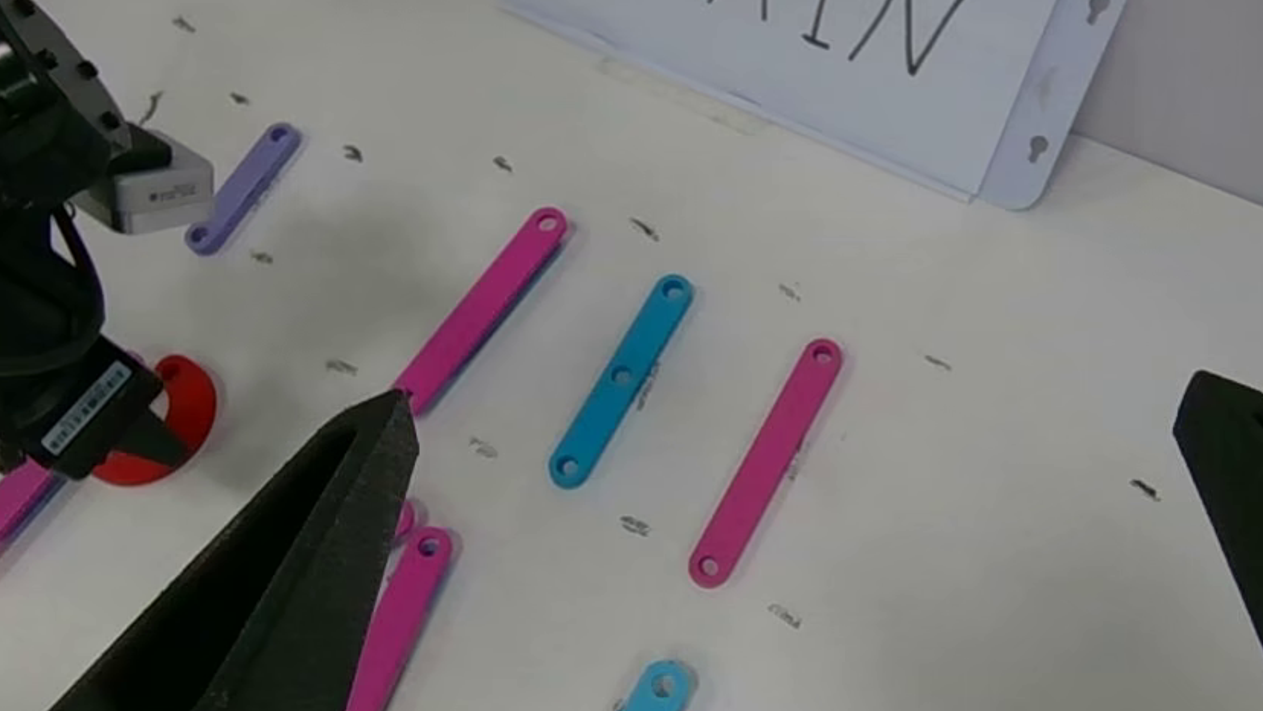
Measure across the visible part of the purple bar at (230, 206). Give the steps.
Real size ≈ 8.7 cm
Opposite edges: (194, 252), (294, 127)
Size in pixels = sqrt((294 - 194)^2 + (252 - 127)^2) = 160 px
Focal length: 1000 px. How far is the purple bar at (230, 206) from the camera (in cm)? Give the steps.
Depth = focal length * real size / size in pixels = 1000 * 8.7 / 160 = 54.4 cm
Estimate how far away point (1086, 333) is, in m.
0.461
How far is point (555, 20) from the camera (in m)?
0.556
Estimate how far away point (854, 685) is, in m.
0.407
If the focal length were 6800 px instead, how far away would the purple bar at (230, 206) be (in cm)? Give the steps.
Depth = focal length * real size / size in pixels = 6800 * 8.7 / 160 = 369.7 cm
